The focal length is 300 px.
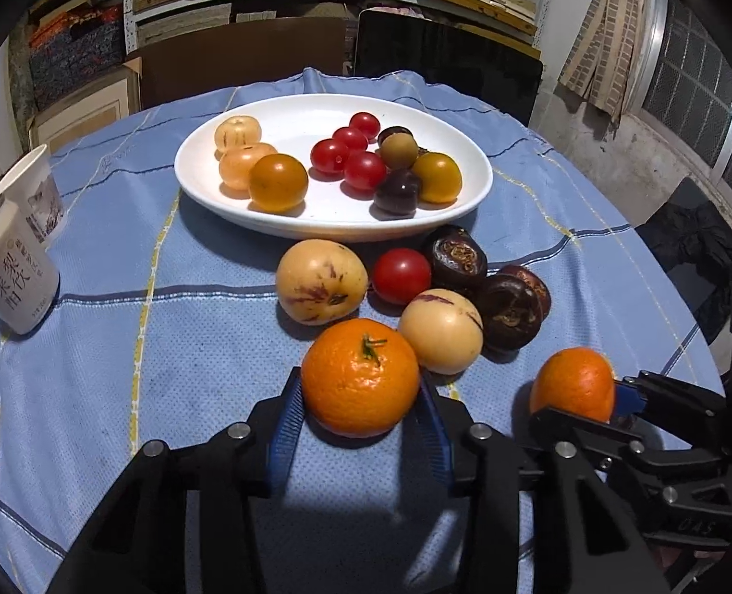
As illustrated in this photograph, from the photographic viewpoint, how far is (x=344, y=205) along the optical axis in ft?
0.638

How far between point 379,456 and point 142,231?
0.696 ft

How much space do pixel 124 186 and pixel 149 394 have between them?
0.722 ft

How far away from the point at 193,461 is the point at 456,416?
0.083 meters

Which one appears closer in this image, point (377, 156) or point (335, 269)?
point (335, 269)

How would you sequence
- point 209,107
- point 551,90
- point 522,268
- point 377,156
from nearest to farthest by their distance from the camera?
point 522,268, point 377,156, point 209,107, point 551,90

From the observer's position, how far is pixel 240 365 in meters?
0.127

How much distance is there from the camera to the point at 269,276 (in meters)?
0.159

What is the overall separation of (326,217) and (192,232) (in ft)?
0.304

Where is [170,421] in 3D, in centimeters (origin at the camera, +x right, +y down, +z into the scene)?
(-8.9, 5.7, 10.4)

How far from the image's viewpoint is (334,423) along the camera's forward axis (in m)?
0.095

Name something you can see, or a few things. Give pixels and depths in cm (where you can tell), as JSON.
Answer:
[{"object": "blue tablecloth", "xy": [171, 371], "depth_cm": 11.8}, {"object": "paper cup", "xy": [31, 193]}, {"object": "white can", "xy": [12, 279]}, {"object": "pale streaked fruit", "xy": [441, 330], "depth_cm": 11.6}, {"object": "white oval plate", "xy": [286, 116], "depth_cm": 26.8}, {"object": "red tomato", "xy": [401, 276], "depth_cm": 14.2}]

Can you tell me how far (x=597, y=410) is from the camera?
0.088 metres

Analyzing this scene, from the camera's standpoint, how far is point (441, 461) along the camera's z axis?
74mm

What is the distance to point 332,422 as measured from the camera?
0.096 meters

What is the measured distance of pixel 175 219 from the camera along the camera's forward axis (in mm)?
178

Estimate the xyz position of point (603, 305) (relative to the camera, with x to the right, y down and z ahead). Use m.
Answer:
(0.197, 0.006, 0.186)

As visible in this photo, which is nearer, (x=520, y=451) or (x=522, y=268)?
(x=520, y=451)
